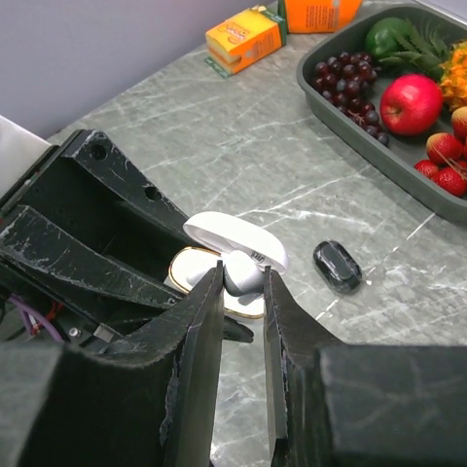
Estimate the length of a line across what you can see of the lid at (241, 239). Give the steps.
Actual size ≈ 4.9 cm
Opposite edges: (188, 220), (286, 256)
Apparent size = √((286 − 188)² + (256 − 220)²) = 104 px
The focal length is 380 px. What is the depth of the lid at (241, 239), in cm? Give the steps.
Distance from the camera = focal length × actual size ÷ apparent size = 380 × 4.9 ÷ 104 = 17.9 cm
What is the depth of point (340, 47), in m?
0.585
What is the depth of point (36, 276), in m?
0.174
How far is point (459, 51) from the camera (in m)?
0.496
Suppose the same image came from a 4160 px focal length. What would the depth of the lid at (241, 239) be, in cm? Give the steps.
Distance from the camera = focal length × actual size ÷ apparent size = 4160 × 4.9 ÷ 104 = 196.0 cm
